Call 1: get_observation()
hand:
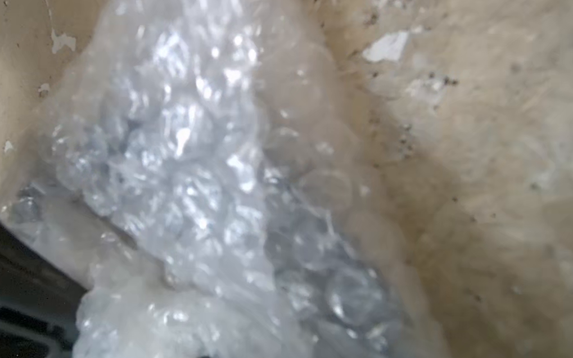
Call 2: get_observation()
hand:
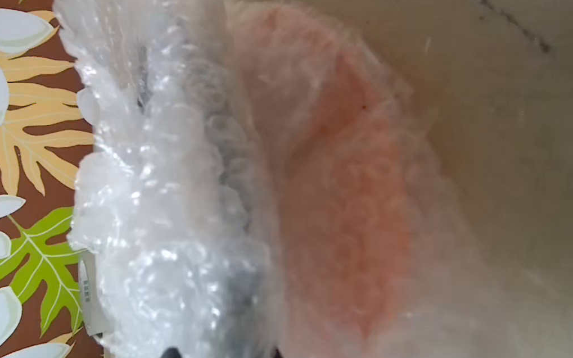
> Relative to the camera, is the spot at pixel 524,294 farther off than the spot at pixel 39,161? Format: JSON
{"answer": false}
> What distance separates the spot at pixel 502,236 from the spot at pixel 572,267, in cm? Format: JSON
{"answer_cm": 1.6}
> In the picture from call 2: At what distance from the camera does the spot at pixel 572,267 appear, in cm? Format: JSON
{"answer_cm": 10.9}
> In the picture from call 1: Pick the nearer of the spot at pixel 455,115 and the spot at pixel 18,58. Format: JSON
{"answer": "spot at pixel 455,115"}
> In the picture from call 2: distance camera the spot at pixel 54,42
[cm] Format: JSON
{"answer_cm": 52.2}
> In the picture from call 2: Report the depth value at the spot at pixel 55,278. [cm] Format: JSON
{"answer_cm": 58.6}
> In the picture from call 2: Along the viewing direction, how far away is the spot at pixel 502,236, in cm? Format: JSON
{"answer_cm": 12.0}
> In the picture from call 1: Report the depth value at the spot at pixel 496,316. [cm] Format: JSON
{"answer_cm": 8.5}
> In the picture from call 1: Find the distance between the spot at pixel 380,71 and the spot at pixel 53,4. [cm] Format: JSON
{"answer_cm": 12.6}
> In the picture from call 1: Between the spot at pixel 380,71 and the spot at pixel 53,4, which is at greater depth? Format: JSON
{"answer": "spot at pixel 53,4"}
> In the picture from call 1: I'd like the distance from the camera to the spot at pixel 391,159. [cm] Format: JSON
{"answer_cm": 9.0}
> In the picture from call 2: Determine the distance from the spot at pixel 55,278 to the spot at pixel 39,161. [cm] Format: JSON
{"answer_cm": 18.8}
